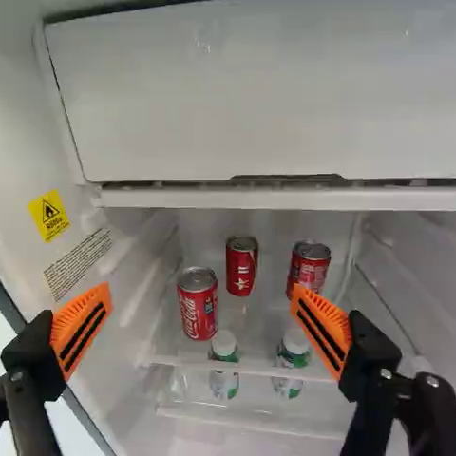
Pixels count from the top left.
From where this photo was taken, how far away is the fridge at (x=104, y=140)? Answer: 176 millimeters.
How wide should I open the fingers to get around the yellow warning sticker at (x=47, y=209)? Answer: 25 millimeters.
Is it the yellow warning sticker at (x=47, y=209) or the red drink can at (x=311, y=258) that's farther from the camera? Answer: The red drink can.
